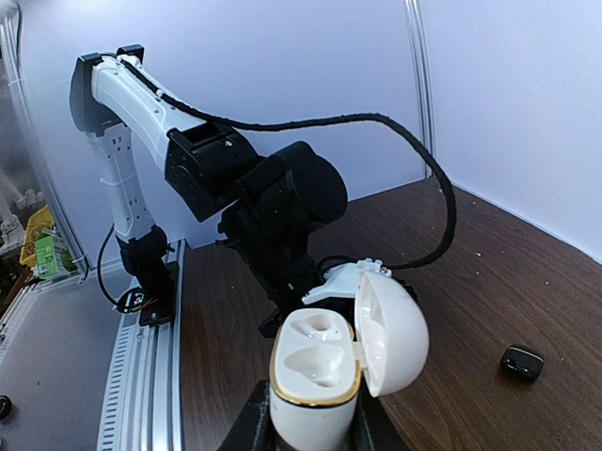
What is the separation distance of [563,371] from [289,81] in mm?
758

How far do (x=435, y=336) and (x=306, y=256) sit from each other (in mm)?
225

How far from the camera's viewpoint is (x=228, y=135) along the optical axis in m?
0.293

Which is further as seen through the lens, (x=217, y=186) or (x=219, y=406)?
(x=219, y=406)

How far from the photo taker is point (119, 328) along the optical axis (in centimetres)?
49.5

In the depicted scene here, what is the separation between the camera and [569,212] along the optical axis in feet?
1.537

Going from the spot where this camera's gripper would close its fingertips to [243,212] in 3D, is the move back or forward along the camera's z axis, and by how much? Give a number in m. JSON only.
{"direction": "forward", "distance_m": 0.188}

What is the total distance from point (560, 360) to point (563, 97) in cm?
44.5

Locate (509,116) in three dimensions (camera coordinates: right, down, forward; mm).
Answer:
(435, -227, 559)

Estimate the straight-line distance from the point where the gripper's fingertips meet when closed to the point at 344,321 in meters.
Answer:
0.028

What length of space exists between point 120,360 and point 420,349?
516 mm

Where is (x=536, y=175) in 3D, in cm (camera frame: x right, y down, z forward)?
(47.6, -9.9, 53.3)

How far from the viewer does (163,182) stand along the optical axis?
711mm

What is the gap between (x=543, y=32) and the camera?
397 mm

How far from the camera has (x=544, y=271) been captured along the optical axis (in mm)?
431

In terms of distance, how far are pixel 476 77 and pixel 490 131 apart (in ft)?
0.424

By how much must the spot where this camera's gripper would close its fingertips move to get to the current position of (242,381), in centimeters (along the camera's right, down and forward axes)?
(-8.3, 15.0, 28.1)

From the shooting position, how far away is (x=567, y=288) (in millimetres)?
379

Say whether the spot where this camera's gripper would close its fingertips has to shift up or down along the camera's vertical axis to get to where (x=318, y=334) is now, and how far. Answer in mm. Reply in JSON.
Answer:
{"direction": "up", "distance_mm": 23}

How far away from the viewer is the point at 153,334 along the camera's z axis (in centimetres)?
47.4

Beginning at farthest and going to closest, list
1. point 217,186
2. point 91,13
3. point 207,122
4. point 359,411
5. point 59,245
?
point 59,245
point 91,13
point 207,122
point 217,186
point 359,411

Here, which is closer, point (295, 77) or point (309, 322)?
point (309, 322)

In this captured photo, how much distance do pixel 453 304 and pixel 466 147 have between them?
1.579ft

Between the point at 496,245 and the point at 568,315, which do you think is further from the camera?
the point at 496,245

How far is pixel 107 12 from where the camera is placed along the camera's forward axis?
0.500 meters

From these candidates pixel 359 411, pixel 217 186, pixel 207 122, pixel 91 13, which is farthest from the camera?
pixel 91 13

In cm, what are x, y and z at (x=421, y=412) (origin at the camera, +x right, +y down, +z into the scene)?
(12.7, 20.7, 29.1)
